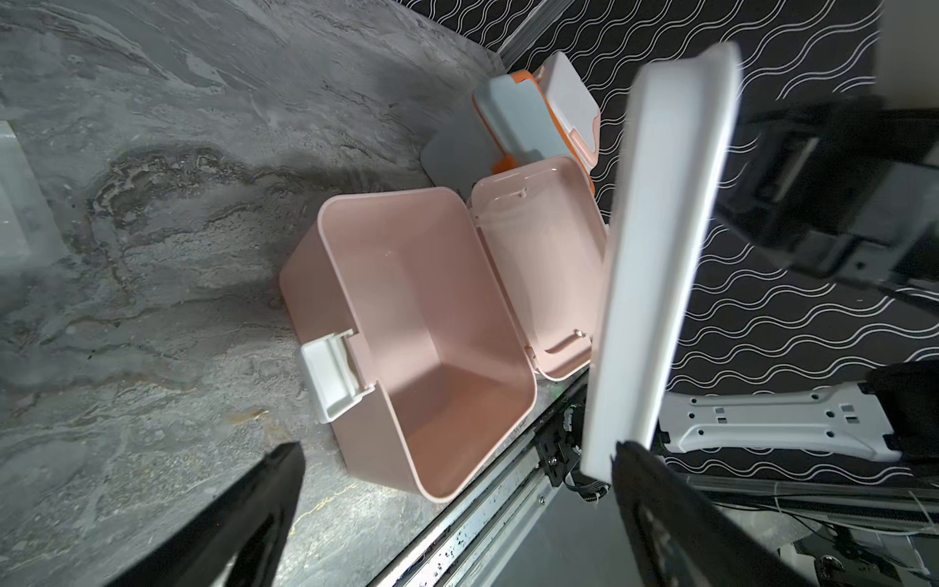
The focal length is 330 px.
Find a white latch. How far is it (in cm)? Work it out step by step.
Position in the image: (334, 357)
Edges: (325, 336), (350, 407)
Size in pixels = √((350 - 325)² + (407 - 336)²) = 75 px
Physical size ≈ 4.5 cm
Depth = focal length · physical size / size in pixels = 330 · 4.5 / 75 = 19.8 cm
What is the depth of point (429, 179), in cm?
50.4
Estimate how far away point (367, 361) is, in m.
0.22
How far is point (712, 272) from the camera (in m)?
0.62
